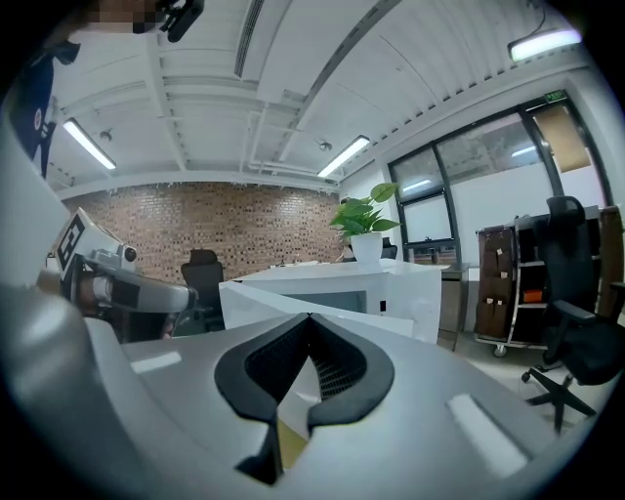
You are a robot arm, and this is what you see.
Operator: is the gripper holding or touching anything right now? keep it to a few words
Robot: nothing that i can see
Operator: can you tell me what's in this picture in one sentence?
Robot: it's a fisheye view over a gripper in a bright office with a brick-patterned wall, white desks, a potted plant and some black furniture on wheels.
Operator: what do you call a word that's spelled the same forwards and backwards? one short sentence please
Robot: it's called a palindrome.
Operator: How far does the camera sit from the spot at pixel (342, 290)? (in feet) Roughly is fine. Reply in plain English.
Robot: 1 ft or so.
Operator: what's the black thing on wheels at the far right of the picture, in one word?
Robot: chair
